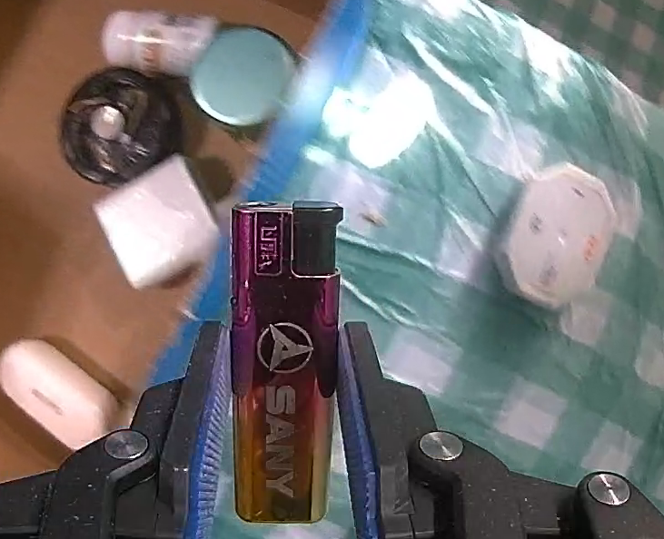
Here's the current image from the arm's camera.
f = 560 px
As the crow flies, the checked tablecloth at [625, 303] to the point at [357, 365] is 0.232 m.
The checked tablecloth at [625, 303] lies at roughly 0.274 m from the camera.
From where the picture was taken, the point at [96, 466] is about 0.071 m away.
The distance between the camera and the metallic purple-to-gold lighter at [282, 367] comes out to 0.113 m.
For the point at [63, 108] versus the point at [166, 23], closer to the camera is the point at [166, 23].
